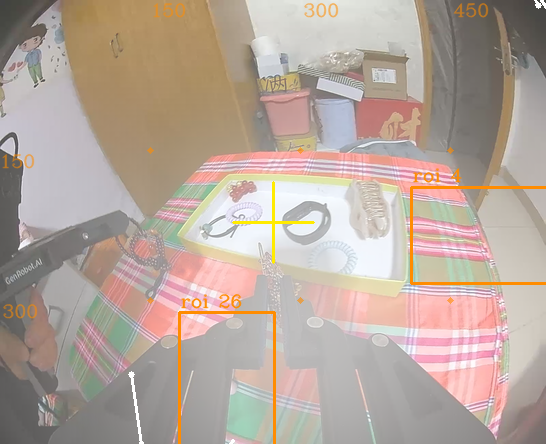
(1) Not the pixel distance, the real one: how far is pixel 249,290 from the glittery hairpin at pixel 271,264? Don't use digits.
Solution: ten centimetres
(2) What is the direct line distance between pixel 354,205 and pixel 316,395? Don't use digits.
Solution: twenty-three centimetres
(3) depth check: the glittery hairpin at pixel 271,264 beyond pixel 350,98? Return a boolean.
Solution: false
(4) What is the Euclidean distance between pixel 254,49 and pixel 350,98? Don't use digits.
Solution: fifty centimetres
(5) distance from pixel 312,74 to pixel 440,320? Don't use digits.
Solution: ninety-nine centimetres
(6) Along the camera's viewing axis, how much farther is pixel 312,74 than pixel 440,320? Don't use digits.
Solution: sixty centimetres
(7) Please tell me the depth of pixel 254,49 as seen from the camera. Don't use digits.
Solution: seventy centimetres
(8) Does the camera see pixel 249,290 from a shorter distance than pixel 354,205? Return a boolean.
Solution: true
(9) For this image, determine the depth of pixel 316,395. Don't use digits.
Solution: fourteen centimetres
